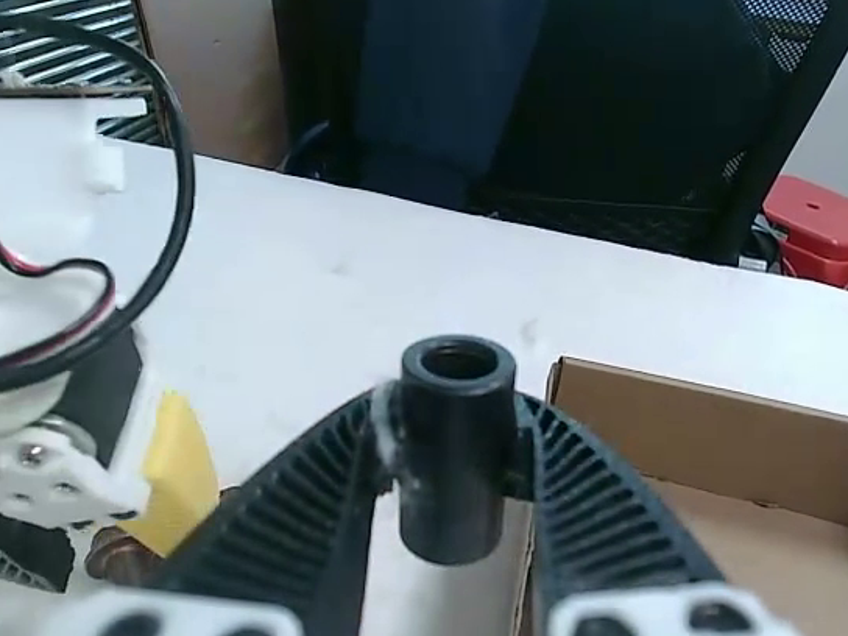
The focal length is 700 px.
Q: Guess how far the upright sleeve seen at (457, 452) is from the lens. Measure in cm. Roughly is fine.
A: 11 centimeters.
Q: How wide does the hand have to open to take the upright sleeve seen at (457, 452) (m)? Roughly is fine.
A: 0.02 meters.
